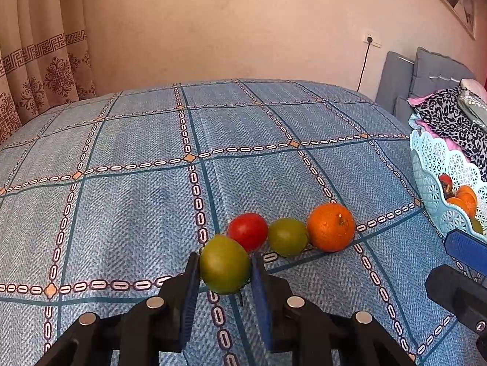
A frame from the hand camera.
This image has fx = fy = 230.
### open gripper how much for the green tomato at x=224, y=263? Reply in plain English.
Roughly 29 millimeters.

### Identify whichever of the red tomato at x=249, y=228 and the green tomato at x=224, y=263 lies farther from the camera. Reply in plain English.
The red tomato, by depth.

